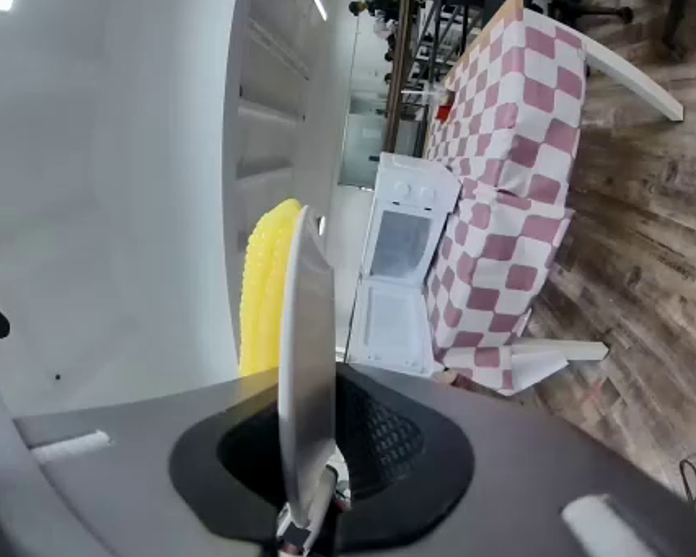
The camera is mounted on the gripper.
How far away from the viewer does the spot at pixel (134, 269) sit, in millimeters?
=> 2158
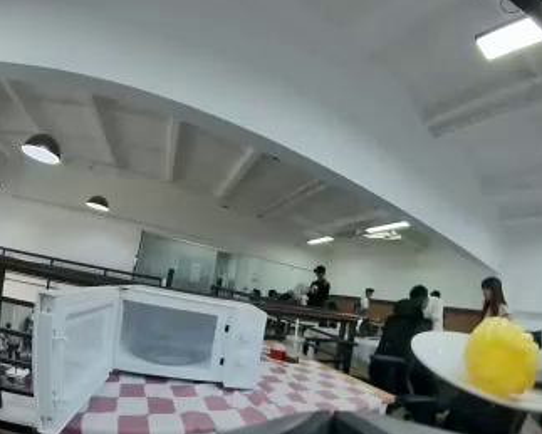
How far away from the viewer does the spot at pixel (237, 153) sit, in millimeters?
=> 4424
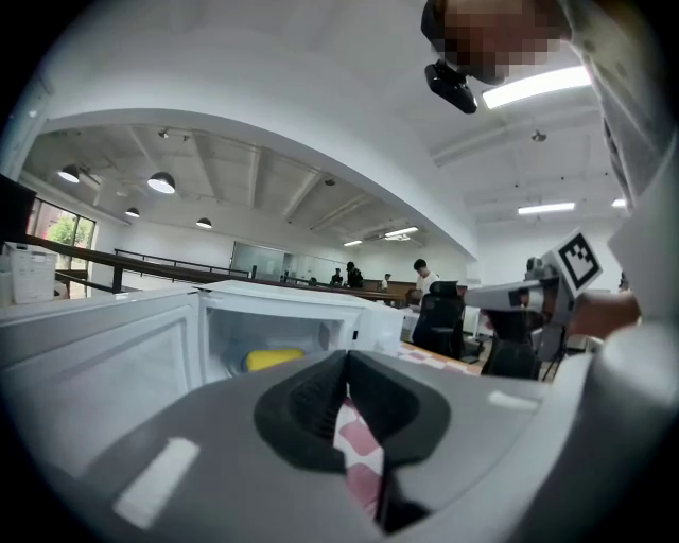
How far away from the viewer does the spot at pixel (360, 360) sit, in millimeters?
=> 94
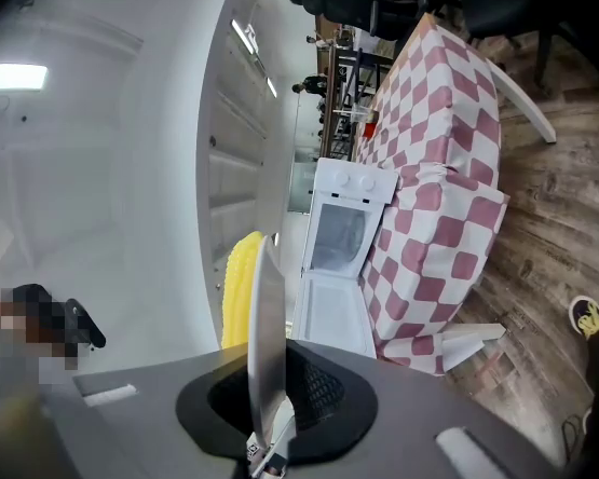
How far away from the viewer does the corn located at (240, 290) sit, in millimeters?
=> 101
